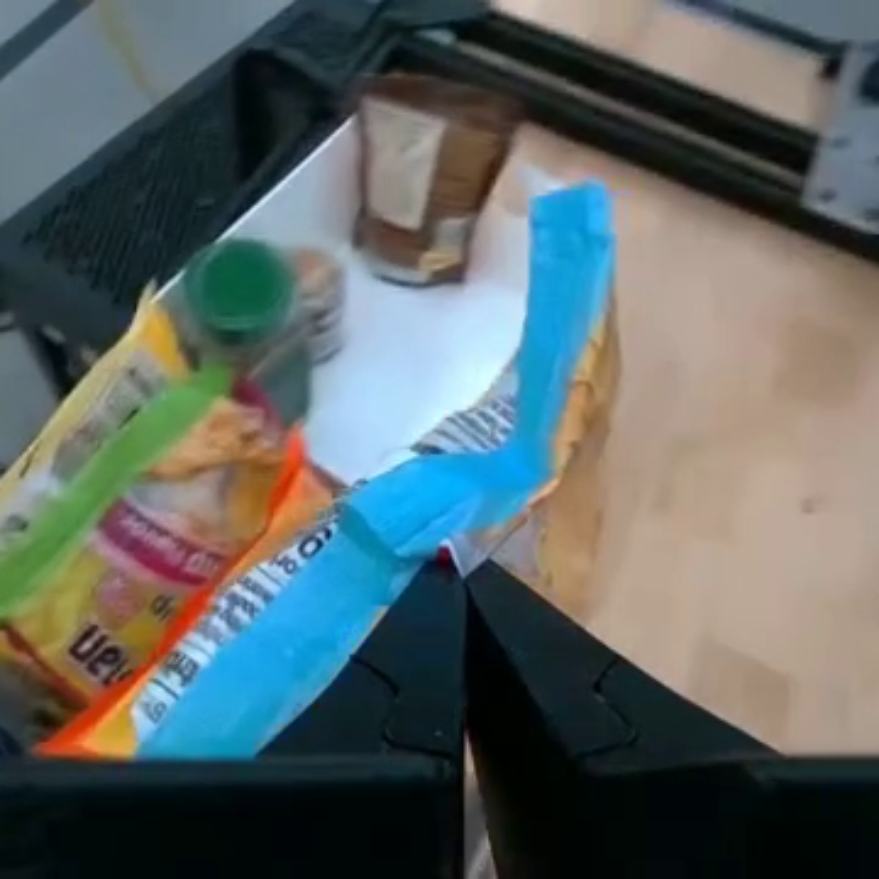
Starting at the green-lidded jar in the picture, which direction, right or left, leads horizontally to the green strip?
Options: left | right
left
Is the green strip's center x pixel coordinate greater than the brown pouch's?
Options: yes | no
no
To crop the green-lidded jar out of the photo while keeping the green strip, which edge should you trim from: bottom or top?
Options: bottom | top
top
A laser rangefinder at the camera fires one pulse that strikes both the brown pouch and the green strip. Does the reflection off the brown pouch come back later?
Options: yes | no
yes
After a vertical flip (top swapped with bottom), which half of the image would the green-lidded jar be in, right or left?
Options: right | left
left
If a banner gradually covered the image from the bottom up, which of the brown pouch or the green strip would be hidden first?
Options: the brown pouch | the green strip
the green strip
